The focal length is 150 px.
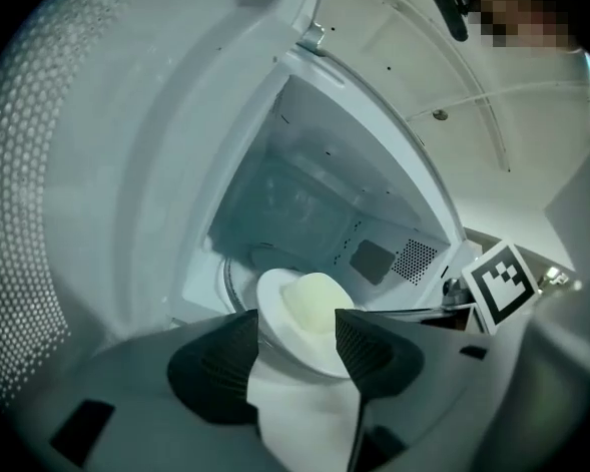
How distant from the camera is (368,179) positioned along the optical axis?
0.218 meters

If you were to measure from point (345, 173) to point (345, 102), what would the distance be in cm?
17.8

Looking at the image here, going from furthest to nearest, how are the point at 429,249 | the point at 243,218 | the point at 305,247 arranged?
the point at 305,247 → the point at 243,218 → the point at 429,249

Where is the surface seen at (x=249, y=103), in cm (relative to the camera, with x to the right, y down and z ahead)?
(-2.3, -6.8, 6.1)

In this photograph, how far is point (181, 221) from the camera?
6.6 cm

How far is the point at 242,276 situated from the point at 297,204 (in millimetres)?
232

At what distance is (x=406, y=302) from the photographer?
194mm

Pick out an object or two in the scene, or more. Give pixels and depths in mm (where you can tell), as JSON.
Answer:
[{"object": "turntable", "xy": [229, 278], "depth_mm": 145}, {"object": "pale round food", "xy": [316, 303]}, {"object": "plate", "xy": [277, 328]}]

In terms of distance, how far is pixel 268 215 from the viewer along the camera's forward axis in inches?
13.63

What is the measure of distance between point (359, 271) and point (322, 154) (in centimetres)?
24.4

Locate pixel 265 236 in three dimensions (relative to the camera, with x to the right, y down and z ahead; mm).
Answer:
(-70, 0, 357)

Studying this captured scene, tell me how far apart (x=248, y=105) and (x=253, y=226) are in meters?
0.295

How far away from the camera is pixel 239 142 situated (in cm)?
7.6

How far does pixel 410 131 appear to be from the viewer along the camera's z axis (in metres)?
0.092

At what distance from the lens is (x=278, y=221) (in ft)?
1.169

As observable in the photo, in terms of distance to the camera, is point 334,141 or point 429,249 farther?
point 429,249

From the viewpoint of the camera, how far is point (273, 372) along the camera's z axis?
0.398 feet

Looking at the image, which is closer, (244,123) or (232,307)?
(244,123)
